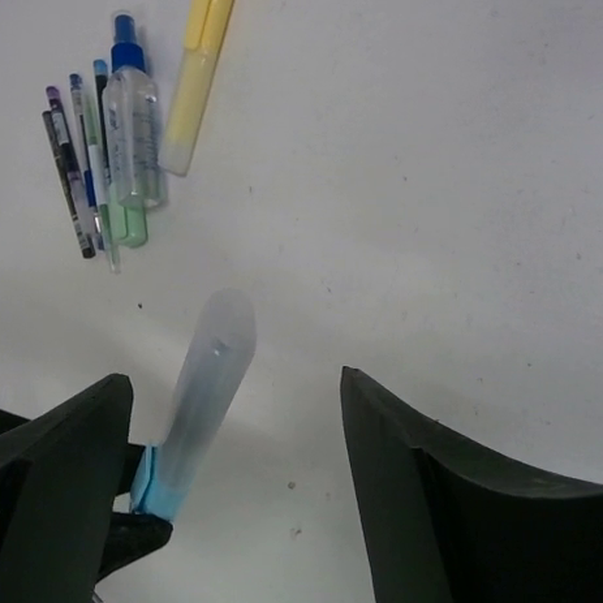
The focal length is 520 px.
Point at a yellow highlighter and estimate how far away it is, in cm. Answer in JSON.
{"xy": [182, 141], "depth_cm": 32.7}
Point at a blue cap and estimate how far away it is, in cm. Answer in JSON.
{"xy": [128, 54], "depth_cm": 34.1}
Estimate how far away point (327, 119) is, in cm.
26.7
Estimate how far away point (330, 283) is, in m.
0.271
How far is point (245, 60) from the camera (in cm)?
30.0
